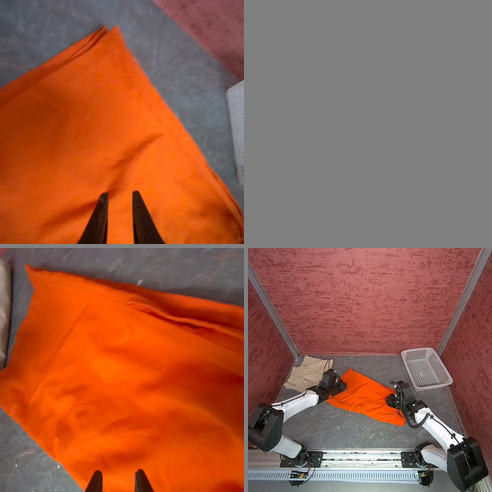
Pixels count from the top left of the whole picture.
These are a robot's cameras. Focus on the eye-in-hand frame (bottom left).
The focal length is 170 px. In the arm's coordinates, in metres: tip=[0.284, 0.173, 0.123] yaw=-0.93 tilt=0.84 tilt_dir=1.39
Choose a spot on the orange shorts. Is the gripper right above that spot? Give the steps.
Orange shorts: pixel (164, 395)
Going straight down, the gripper lands at: (167, 447)
Offset right in the image ≈ -0.002 m
Offset up in the image ≈ 0.049 m
Image right, in the arm's axes = (cos(yaw), sin(yaw)) = (cos(-0.93), sin(-0.93)) = (0.598, -0.802)
Image up, in the arm's axes = (-sin(yaw), cos(yaw)) = (0.802, 0.598)
Move = offset right × image right + offset up × image up = -0.002 × (0.598, -0.802) + 0.049 × (0.802, 0.598) = (0.038, 0.031) m
Target = tip + move = (0.284, 0.173) + (0.038, 0.031) = (0.322, 0.204) m
Distance to move = √(0.038² + 0.031²) = 0.049 m
Lined up (within 0.02 m)? 0.049 ≥ 0.02, so no
